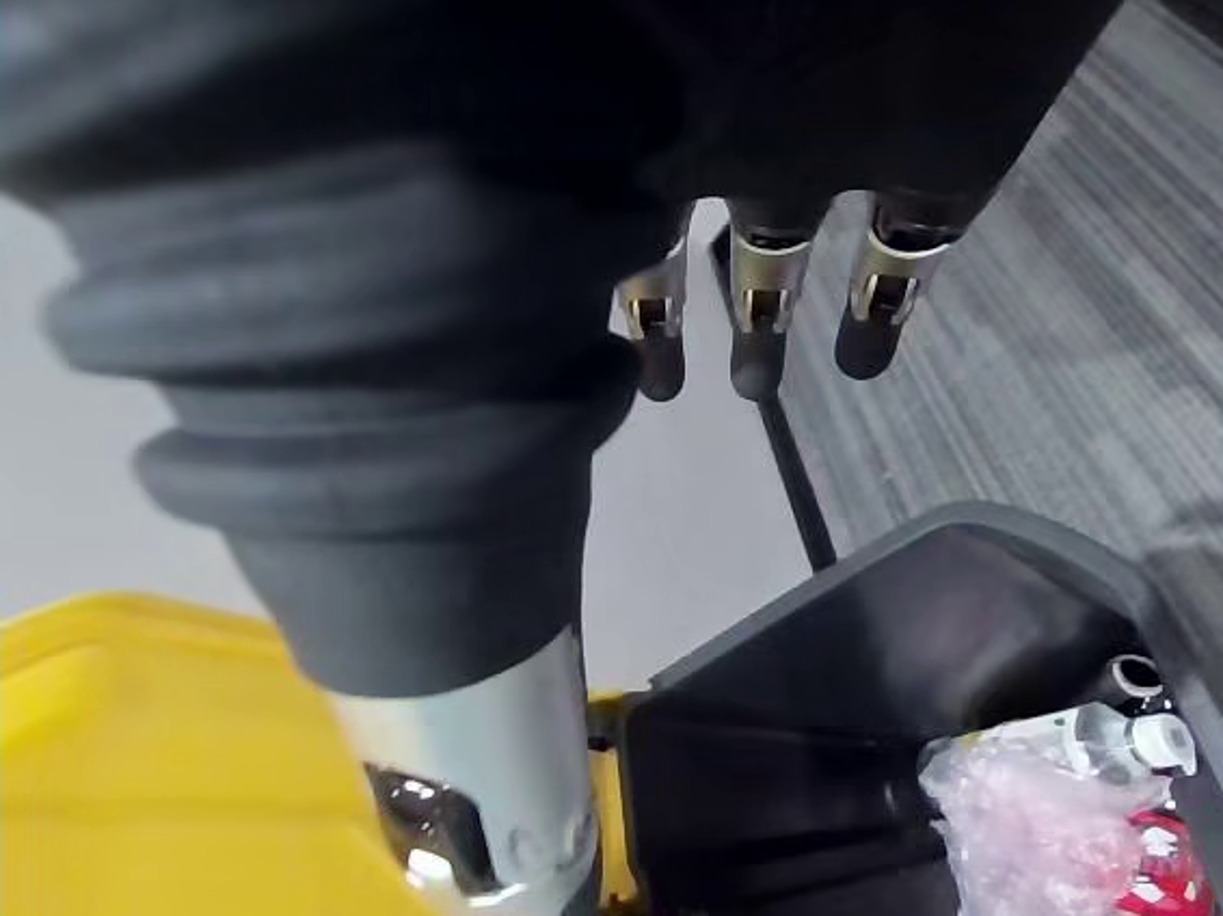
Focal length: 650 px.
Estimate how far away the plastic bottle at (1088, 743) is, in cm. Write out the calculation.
Actual size ≈ 4.4 cm
Endpoints: (1084, 774), (1095, 704)
Size in pixels = √((1095 − 1084)² + (774 − 704)²) = 71 px
Distance from the camera = focal length × actual size / size in pixels = 650 × 4.4 / 71 = 40.3 cm
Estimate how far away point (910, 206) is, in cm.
10.3
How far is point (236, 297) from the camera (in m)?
0.045
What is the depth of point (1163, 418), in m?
0.561
